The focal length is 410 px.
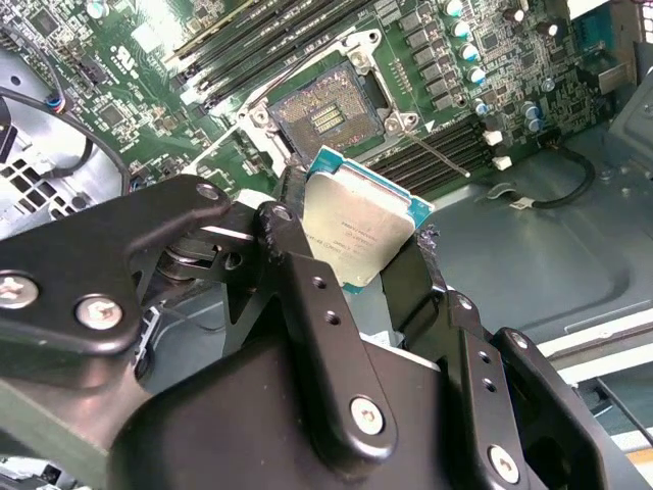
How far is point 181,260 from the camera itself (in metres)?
0.104

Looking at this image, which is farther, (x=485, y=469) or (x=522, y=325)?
(x=522, y=325)

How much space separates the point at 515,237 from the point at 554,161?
0.216 ft

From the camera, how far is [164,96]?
255 mm

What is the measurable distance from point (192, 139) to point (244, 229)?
188mm

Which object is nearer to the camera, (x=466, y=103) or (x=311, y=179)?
(x=311, y=179)

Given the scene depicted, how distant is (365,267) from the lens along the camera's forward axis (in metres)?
0.154

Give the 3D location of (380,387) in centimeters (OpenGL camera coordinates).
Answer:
(0.9, -2.5, -6.9)

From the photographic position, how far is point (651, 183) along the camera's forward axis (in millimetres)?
192

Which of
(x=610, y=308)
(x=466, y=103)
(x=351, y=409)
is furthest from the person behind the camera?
(x=466, y=103)

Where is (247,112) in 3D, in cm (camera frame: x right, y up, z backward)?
(-4.9, 8.3, -25.6)

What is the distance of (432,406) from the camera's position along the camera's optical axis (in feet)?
0.258

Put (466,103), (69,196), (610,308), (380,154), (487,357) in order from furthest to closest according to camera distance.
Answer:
(69,196) → (380,154) → (466,103) → (610,308) → (487,357)

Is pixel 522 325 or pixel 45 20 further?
pixel 45 20

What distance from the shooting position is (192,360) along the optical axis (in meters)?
0.312

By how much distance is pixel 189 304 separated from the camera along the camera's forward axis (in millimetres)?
370

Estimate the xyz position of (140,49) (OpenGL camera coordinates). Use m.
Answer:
(-0.110, 0.116, -0.239)

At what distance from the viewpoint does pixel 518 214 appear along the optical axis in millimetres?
248

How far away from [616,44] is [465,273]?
148mm

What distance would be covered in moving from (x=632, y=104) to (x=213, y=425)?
246mm

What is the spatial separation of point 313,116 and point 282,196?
0.484 ft

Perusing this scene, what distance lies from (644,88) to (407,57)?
122 millimetres

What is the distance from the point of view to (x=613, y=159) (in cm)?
22.1
